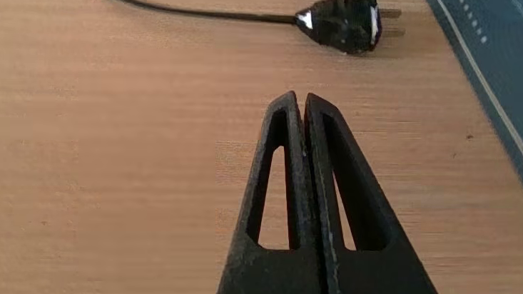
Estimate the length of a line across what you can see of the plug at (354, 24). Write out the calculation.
True size ≈ 3.6 cm
Endpoints: (318, 1), (378, 40)
Size in pixels = √((378 − 318)² + (40 − 1)²) = 72 px
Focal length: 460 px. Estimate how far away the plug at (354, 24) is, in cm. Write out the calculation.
Distance = focal length × true size / size in pixels = 460 × 3.6 / 72 = 23.0 cm
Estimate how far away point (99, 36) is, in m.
0.238
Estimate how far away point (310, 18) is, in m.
0.234
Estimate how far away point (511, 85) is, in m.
0.223
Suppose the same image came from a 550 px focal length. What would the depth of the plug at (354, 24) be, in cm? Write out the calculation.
Distance = focal length × true size / size in pixels = 550 × 3.6 / 72 = 27.5 cm
